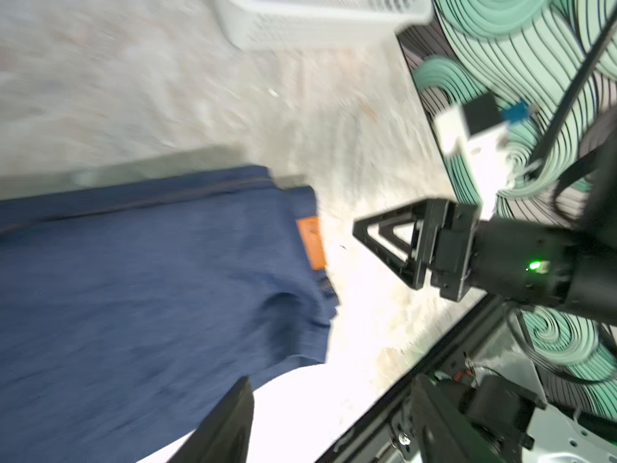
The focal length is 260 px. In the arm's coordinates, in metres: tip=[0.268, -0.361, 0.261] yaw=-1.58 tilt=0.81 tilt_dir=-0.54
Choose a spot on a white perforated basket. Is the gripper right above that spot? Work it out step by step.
White perforated basket: pixel (262, 24)
Going straight down, the gripper lands at: (236, 321)
Offset right in the picture ≈ -0.004 m
Offset up in the picture ≈ 0.317 m
Picture right, in the arm's axes = (cos(yaw), sin(yaw)) = (cos(-1.58), sin(-1.58)) = (-0.009, -1.000)
Picture up, in the arm's axes = (-sin(yaw), cos(yaw)) = (1.000, -0.009)
Move = offset right × picture right + offset up × picture up = -0.004 × (-0.009, -1.000) + 0.317 × (1.000, -0.009) = (0.317, 0.001) m
Goal = tip + move = (0.268, -0.361) + (0.317, 0.001) = (0.585, -0.360) m
Distance to move = √(0.317² + 0.001²) = 0.317 m
Lined up (within 0.02 m)? 0.317 ≥ 0.02, so no
